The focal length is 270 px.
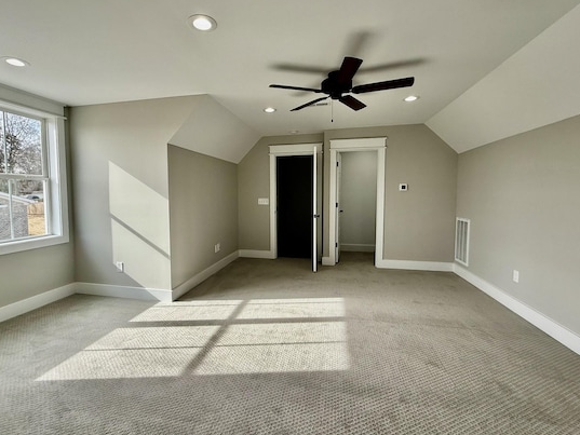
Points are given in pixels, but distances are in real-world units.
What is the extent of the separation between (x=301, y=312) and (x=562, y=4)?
10.1 ft

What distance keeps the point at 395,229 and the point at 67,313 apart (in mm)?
4838

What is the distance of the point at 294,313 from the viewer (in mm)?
3092

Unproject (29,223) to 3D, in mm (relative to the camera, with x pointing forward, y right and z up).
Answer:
(2998, -3117, -75)

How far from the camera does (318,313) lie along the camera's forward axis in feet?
10.2

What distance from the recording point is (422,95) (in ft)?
10.7

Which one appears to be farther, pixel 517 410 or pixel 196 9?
pixel 517 410

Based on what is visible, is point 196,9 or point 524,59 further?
point 524,59

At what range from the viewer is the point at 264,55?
216 cm

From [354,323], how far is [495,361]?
111 centimetres

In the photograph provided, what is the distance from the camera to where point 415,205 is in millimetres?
4826

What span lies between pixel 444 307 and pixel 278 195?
3.55 meters

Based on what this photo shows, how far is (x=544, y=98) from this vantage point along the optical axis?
256cm

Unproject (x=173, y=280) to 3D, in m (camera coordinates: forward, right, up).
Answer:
(3.30, -1.47, -0.77)

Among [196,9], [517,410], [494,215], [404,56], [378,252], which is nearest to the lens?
[196,9]

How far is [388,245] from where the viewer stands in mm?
4945

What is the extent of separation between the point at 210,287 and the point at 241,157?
8.54 ft

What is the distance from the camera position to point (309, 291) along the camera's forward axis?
3.75 m

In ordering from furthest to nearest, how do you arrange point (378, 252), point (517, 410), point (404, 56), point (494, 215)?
point (378, 252) → point (494, 215) → point (404, 56) → point (517, 410)

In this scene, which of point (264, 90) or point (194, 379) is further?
point (264, 90)

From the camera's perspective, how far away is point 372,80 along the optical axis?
2.74 meters

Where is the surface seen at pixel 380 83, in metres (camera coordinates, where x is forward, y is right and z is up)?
(2.27, 0.72, 1.10)

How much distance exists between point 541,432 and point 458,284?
2.67 metres
